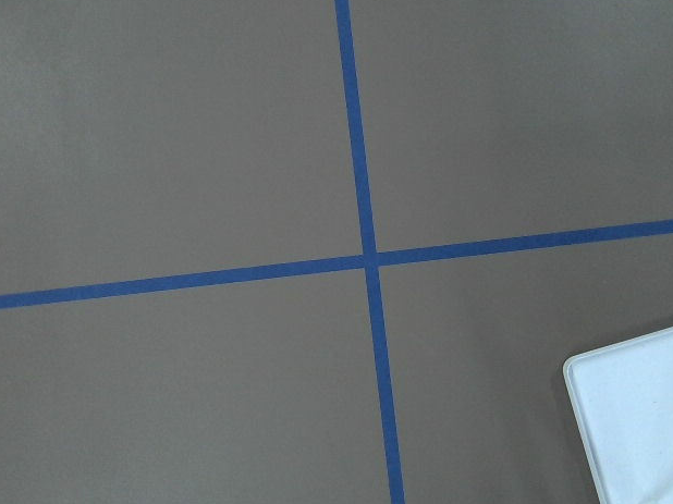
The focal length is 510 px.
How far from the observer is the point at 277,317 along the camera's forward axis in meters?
0.370

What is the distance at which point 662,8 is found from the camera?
1.217 feet

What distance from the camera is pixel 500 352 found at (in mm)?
366

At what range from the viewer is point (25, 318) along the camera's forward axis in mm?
374

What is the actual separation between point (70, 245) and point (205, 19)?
0.641ft

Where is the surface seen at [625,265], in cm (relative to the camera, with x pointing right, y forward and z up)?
(21.0, 36.6, -0.9)

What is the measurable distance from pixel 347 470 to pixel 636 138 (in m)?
0.320

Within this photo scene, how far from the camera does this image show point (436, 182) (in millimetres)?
371

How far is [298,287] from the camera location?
1.215ft

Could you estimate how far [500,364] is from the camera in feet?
1.200

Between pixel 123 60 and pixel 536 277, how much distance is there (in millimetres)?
343

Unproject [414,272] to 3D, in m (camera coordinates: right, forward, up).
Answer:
(0.057, 0.369, -0.015)

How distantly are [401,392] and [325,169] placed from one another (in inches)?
6.77

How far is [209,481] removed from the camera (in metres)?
0.367

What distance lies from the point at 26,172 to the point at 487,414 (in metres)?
0.383

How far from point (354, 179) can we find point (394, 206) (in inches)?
1.40

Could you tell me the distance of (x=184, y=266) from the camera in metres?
0.372

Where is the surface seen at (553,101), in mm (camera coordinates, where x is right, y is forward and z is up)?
(159, 371, 110)
